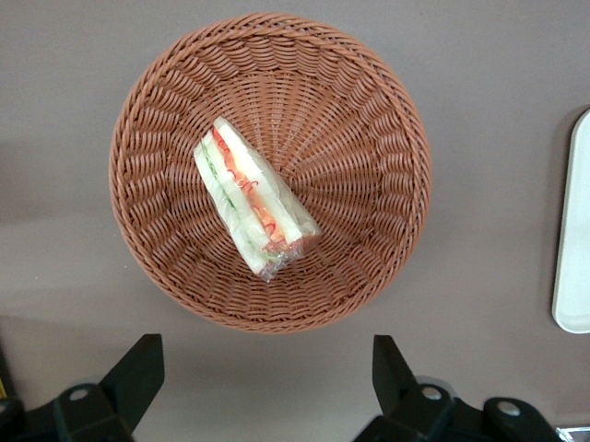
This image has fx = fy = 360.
- the basket width estimate (m): 0.287
- object width the sandwich (m): 0.058
- the basket depth (from camera) (m): 0.354
- depth at the sandwich (m): 0.281
